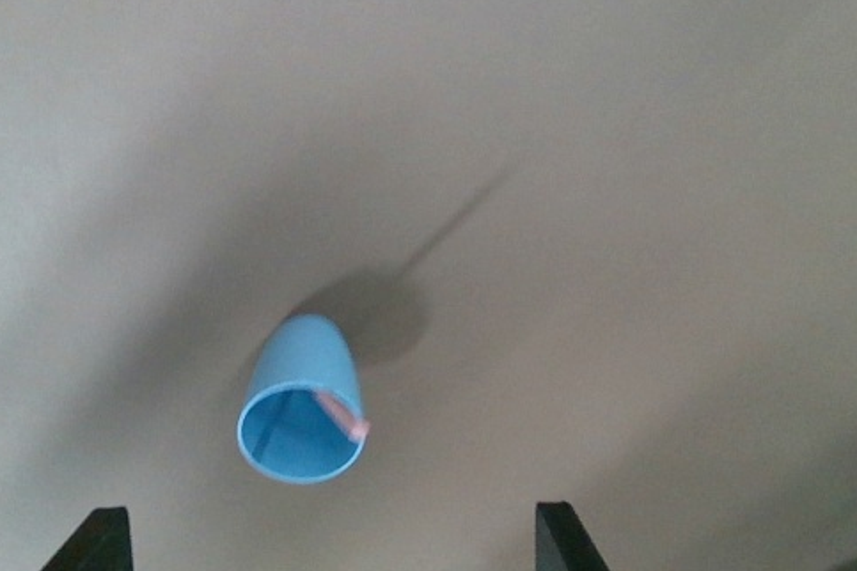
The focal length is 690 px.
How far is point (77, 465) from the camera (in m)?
0.53
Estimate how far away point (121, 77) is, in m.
0.41
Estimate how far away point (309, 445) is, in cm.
44.4
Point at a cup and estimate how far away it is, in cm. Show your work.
Position in the image: (306, 408)
Endpoints: (283, 482), (335, 325)
Apparent size = √((335 − 283)² + (482 − 325)²) = 165 px
Physical size ≈ 11.0 cm
Depth = focal length × physical size ÷ apparent size = 690 × 11.0 ÷ 165 = 46.0 cm
